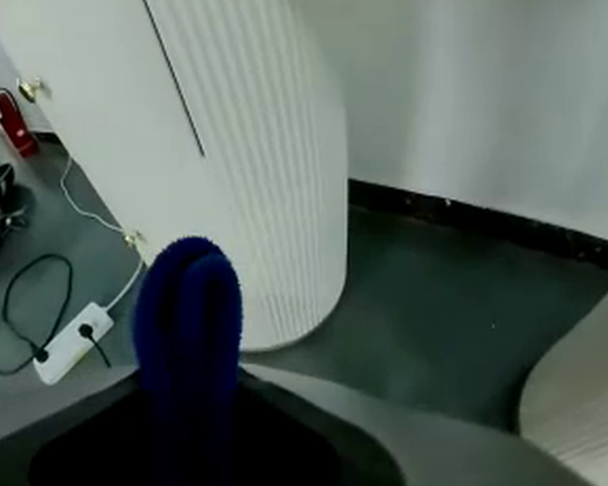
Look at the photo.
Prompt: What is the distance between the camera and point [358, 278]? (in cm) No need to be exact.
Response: 75 cm

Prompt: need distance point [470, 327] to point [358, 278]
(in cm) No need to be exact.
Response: 25 cm

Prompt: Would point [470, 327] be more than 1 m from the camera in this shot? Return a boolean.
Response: false

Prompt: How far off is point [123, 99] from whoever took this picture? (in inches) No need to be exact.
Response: 8 in

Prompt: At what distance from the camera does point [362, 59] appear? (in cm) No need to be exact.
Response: 58 cm

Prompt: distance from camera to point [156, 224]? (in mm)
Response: 344 mm

